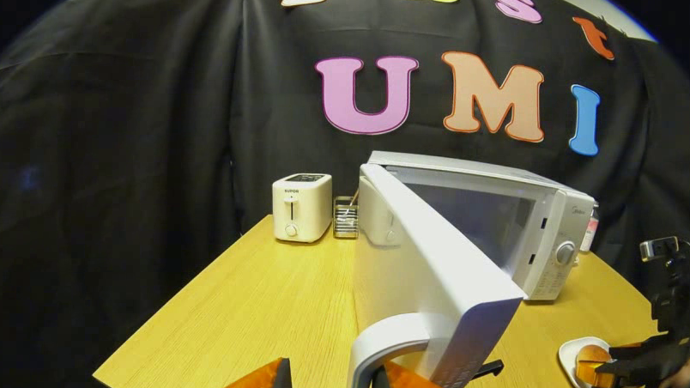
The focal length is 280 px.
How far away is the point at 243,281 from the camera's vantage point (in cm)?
48.7

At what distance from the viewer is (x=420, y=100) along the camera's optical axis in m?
0.791

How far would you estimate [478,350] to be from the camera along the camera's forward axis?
0.092m

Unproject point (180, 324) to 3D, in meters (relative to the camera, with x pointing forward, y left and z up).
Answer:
(0.331, 0.263, -0.222)

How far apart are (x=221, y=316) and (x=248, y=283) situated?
115mm

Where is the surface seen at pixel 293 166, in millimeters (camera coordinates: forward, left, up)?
(911, 172, 107)

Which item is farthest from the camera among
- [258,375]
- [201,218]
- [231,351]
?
[201,218]

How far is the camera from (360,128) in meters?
0.860

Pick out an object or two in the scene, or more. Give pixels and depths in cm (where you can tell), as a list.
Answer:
- pale wooden table [263, 306]: 41.1 cm
- white box-shaped microwave oven [520, 221]: 44.3 cm
- cream toaster [300, 207]: 66.3 cm
- small white plate [571, 356]
- white microwave oven door [431, 273]: 11.7 cm

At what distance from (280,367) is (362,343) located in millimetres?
45

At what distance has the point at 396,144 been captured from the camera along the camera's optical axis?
846mm

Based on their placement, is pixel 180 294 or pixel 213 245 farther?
pixel 213 245

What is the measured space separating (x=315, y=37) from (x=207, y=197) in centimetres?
71.2

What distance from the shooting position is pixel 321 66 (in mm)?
828

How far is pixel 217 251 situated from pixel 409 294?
895 millimetres

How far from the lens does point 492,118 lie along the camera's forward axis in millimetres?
750

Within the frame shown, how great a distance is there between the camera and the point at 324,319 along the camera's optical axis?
0.391 m

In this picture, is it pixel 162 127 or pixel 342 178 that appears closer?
pixel 162 127
